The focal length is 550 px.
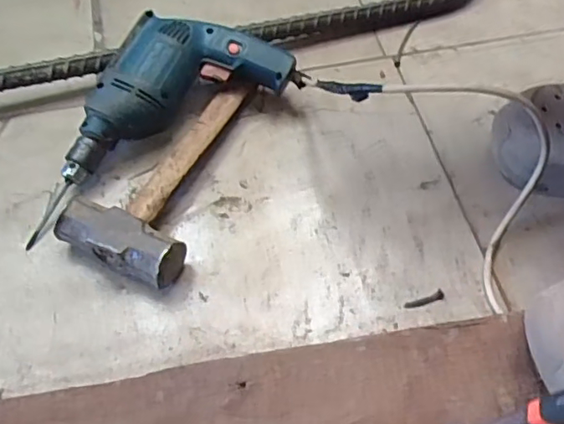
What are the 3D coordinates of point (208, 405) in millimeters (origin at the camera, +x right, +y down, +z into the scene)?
(-52, 136, 391)

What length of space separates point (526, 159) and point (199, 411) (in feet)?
1.298

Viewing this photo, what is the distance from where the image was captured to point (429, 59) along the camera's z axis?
2.298 feet

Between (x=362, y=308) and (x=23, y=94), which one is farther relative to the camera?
(x=23, y=94)

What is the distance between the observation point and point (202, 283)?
1.743 ft

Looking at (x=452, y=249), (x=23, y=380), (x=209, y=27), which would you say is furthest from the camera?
(x=209, y=27)

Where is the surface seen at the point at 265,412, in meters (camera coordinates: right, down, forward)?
(-0.011, 0.141, 0.391)

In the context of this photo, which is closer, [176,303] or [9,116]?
[176,303]

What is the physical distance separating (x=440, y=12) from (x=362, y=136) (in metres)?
0.231

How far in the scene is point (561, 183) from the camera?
0.567 m

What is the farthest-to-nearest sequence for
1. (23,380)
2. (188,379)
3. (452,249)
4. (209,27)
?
(209,27) > (452,249) > (23,380) > (188,379)

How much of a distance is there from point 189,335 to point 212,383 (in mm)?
113

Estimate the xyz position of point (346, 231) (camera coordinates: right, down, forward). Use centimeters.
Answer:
(6.6, 2.0, 56.3)

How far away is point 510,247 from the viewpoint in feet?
1.810

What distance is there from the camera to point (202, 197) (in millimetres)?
584

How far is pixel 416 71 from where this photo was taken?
0.689 metres

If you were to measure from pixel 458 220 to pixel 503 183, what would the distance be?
7.0cm

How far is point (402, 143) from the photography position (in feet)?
2.060

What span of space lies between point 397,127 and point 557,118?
0.550 ft

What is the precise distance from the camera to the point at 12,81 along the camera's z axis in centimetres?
62.3

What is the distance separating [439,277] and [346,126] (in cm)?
20.7

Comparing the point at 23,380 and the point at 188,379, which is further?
the point at 23,380

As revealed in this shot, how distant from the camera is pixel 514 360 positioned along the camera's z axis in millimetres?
411
